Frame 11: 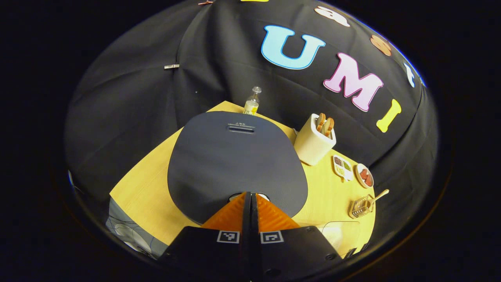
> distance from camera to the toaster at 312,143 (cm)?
Somewhere near 44.5 cm.
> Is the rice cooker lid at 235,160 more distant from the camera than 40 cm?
nope
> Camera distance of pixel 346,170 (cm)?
Around 53.3 cm.
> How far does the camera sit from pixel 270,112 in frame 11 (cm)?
Maybe 76.4 cm.
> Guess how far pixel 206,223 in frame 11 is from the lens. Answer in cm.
Maybe 7.9 cm.
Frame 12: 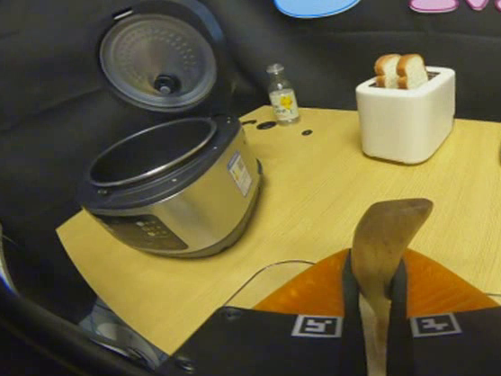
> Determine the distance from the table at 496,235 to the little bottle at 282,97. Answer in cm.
Looks like 58.2 cm.
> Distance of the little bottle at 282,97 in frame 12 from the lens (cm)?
Close to 64.6 cm.
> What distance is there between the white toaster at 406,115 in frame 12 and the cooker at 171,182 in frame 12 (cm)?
Close to 32.5 cm.
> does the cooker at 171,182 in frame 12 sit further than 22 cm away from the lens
yep
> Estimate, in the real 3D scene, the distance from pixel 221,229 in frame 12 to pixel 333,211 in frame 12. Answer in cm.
About 15.0 cm apart.
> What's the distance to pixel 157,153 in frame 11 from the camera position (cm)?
Looks like 32.7 cm.
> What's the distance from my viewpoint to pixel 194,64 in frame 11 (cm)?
It's about 59.5 cm away.
